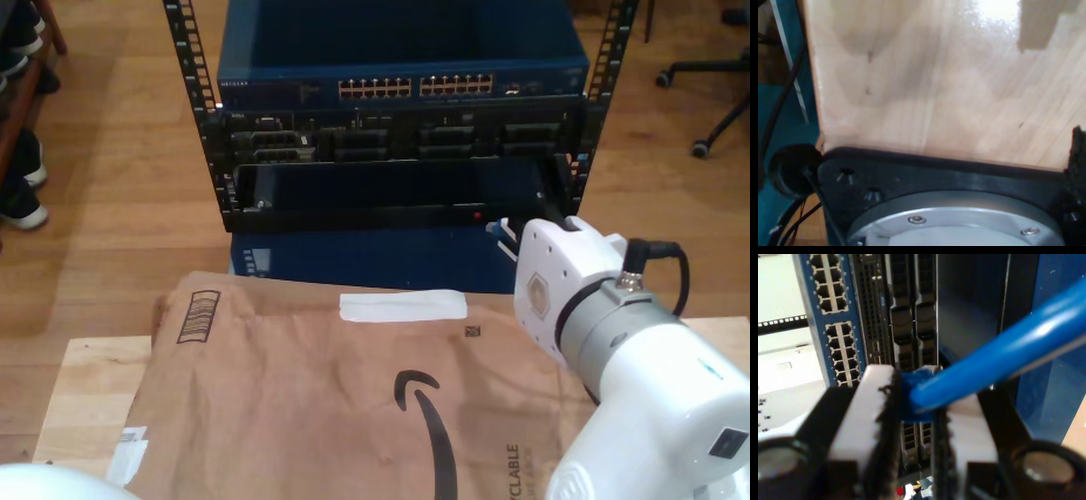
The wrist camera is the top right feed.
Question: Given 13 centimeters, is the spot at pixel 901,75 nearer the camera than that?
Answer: yes

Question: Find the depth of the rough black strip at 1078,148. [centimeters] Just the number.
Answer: 12.3

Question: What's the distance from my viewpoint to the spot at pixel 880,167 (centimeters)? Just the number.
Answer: 12.7

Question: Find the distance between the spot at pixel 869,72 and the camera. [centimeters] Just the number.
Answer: 10.1

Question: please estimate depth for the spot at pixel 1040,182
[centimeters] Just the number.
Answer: 13.0

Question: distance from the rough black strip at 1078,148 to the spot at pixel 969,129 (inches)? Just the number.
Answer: 1.8

